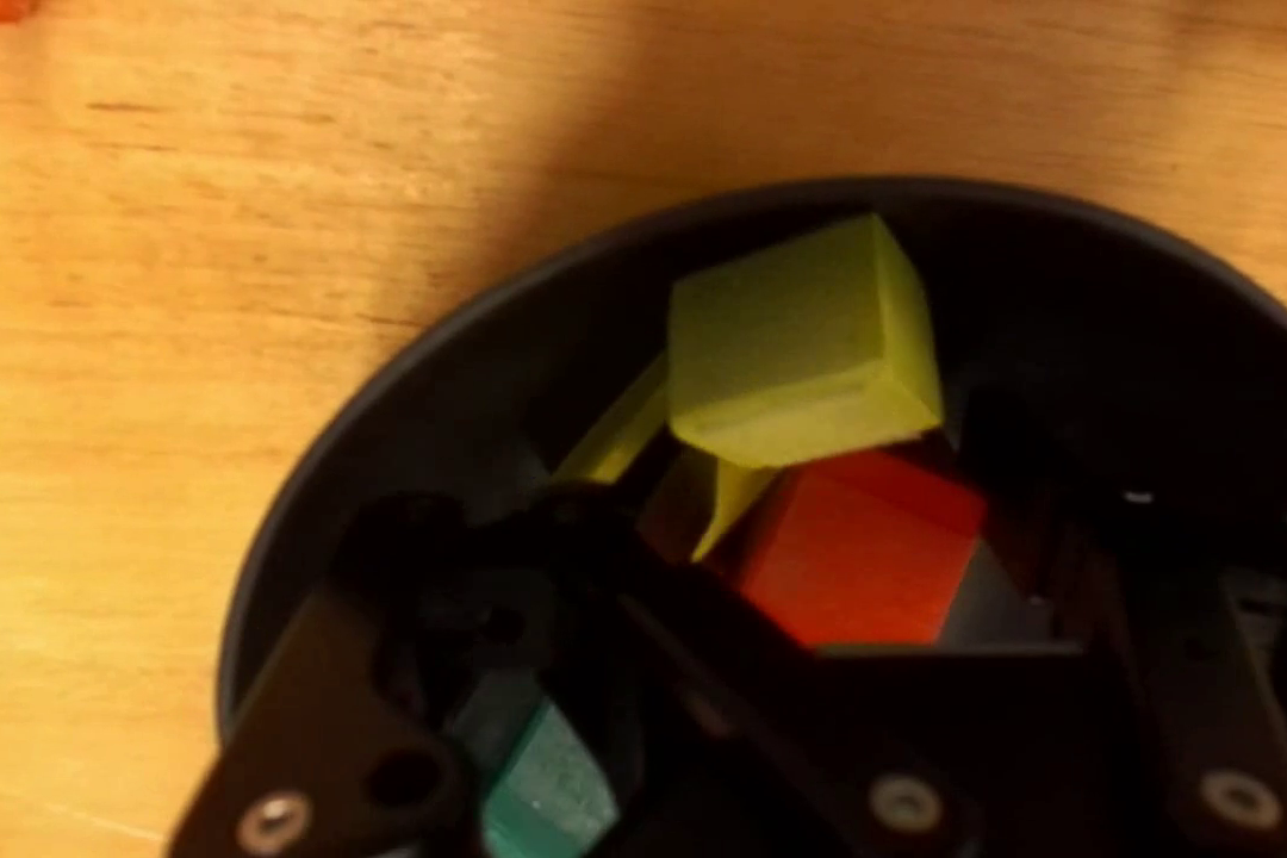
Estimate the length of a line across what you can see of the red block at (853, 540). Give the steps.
Real size ≈ 3.9 cm
Edge pixels: (778, 478), (947, 617)
Size in pixels = √((947 - 778)² + (617 - 478)²) = 219 px
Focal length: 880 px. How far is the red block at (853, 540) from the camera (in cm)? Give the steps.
Distance from the camera = focal length × real size / size in pixels = 880 × 3.9 / 219 = 15.7 cm
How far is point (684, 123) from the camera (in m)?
0.150
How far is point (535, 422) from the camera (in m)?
0.159
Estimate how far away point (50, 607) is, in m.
0.176
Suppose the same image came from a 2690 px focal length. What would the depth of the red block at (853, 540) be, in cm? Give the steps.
Distance from the camera = focal length × real size / size in pixels = 2690 × 3.9 / 219 = 47.9 cm
